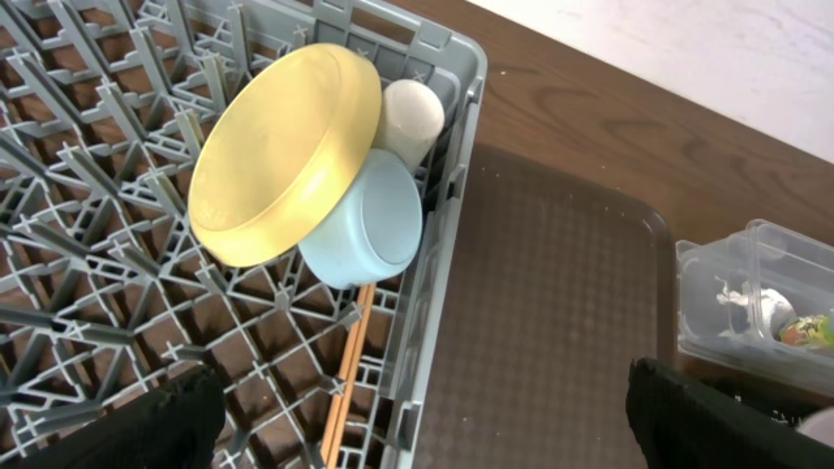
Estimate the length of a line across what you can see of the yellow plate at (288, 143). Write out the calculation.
Real size ~ 16.4 cm
Edges: (210, 250), (357, 55)
Size in pixels = sqrt((357 - 210)**2 + (250 - 55)**2) = 244 px
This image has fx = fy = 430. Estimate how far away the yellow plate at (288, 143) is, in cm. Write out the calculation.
Depth = focal length * real size / size in pixels = 430 * 16.4 / 244 = 28.9 cm
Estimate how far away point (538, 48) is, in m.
0.560
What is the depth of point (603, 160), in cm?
53.8
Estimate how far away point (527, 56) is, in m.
0.550
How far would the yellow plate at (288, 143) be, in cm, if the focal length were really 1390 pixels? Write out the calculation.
Depth = focal length * real size / size in pixels = 1390 * 16.4 / 244 = 93.4 cm
